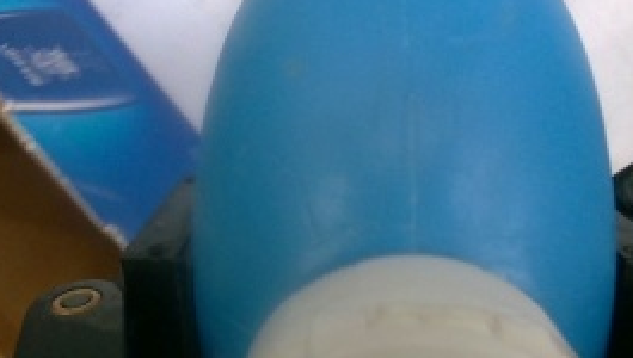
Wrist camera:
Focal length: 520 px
1. So how far away from us is the point at (x=588, y=180) in this picture?
7.5 cm
2. Could you estimate how far the point at (x=223, y=20) is from the camera?
34.3 cm
3. How much distance lies between the point at (x=514, y=79) and the bottle near (x=404, y=151), point to point?
1.9 cm
4. Tell me: the bottle near (x=404, y=151) or the point at (x=146, y=118), which is nearer the camera?
the bottle near (x=404, y=151)
5. camera to the point at (x=476, y=204) distance pls
6.8 cm
6. Distance between the point at (x=91, y=330) and the point at (x=316, y=254) please
3.1 cm
7. What's the length of the vector from the point at (x=223, y=20) to the point at (x=476, y=204)?
30.7 cm
